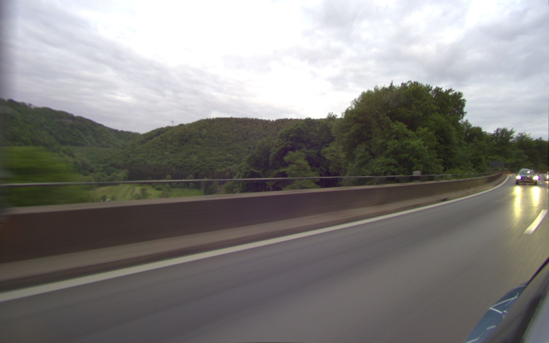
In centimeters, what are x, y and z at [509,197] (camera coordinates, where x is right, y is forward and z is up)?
(1326, 1576, -159)

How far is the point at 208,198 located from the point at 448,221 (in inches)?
283

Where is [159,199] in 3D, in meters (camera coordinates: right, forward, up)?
(-2.26, 5.76, -0.62)

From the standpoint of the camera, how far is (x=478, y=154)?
6972cm

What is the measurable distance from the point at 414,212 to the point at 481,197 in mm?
9015

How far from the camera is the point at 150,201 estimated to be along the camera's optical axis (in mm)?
5528

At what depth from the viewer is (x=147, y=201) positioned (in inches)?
218

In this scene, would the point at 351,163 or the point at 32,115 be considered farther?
the point at 351,163

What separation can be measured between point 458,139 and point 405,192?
72.0m

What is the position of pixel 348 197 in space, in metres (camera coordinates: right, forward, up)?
(2.64, 9.71, -0.98)

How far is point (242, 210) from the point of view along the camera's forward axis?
267 inches

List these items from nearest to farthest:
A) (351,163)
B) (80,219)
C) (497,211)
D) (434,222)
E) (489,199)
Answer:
(80,219)
(434,222)
(497,211)
(489,199)
(351,163)

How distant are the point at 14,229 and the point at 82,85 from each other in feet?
12.7

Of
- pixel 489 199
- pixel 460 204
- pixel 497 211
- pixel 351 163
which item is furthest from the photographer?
pixel 351 163

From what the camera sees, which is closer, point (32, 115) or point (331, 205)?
point (32, 115)

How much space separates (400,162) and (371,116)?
11.8 m

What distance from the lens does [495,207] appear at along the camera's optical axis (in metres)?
11.8

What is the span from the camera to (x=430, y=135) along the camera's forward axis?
53.6m

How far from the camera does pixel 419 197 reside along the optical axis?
1404 cm

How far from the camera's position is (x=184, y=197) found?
20.1ft

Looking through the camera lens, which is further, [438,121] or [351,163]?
[438,121]

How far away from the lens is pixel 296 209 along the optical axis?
7999mm

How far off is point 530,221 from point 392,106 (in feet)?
197
